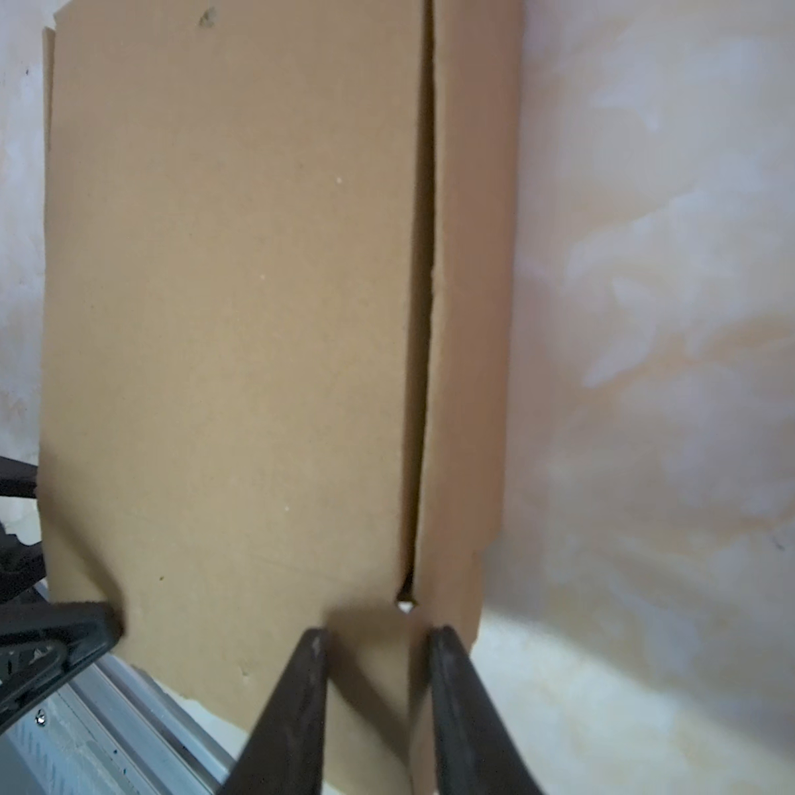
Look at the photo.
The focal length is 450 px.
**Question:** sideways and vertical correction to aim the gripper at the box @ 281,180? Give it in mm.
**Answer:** Left 21 mm, up 83 mm

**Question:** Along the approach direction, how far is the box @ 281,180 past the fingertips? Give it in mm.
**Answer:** ~55 mm

